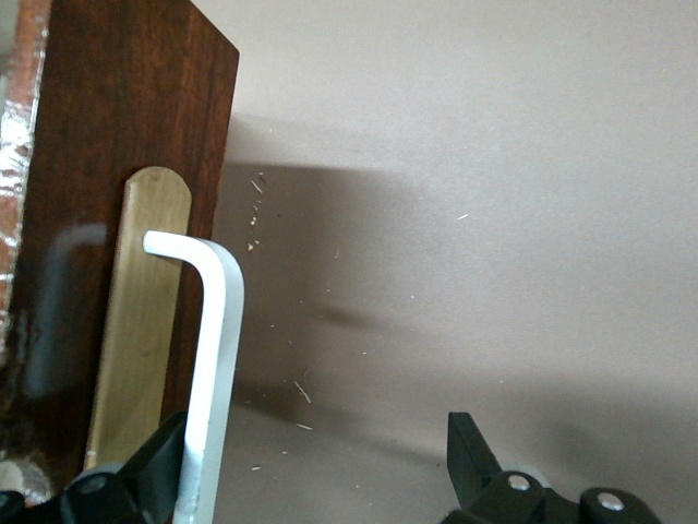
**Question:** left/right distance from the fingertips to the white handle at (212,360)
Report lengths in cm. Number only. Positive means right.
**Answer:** -3.3

